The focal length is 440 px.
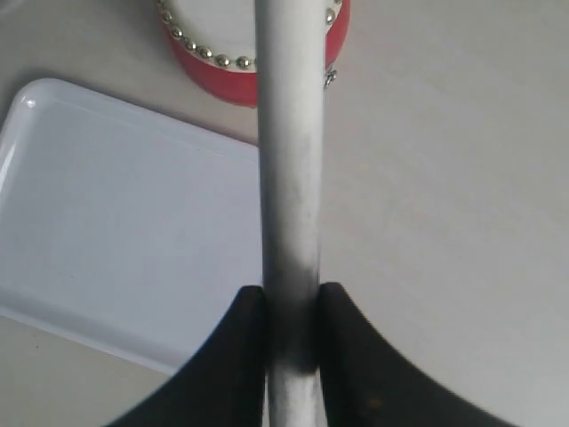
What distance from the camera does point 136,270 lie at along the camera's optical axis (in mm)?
367

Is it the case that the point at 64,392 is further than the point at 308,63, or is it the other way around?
the point at 64,392

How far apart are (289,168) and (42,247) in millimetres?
348

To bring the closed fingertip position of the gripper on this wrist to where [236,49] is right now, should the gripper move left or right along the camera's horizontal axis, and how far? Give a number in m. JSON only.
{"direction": "left", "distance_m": 0.031}

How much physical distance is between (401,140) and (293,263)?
0.979ft

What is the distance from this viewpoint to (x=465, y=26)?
0.382m

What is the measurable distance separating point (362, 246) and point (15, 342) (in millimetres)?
298

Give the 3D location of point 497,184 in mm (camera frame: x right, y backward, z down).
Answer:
(179, -370, -9)

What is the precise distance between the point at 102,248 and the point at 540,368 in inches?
14.65

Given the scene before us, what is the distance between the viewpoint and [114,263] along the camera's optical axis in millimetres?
368

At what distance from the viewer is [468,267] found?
1.196ft

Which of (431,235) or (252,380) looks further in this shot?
(431,235)

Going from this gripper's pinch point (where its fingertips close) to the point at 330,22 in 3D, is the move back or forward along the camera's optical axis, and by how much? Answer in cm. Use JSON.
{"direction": "forward", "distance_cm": 16.2}

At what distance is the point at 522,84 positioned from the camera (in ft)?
1.237

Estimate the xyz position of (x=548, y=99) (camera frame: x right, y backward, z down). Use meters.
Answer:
(0.225, -0.376, -0.082)

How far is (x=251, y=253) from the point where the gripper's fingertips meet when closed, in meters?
0.249

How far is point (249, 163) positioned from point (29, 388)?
258 mm

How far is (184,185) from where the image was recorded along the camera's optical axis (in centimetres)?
37.2

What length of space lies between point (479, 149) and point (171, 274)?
279 mm

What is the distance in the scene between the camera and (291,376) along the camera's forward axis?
0.109m

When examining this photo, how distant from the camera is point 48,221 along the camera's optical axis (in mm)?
371

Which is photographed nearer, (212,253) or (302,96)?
(302,96)

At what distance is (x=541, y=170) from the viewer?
0.370 metres

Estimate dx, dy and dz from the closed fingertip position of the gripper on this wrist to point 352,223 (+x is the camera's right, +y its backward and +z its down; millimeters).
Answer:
(57, -249, -10)

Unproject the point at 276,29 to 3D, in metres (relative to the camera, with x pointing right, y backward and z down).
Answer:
(-0.001, -0.082, -0.031)
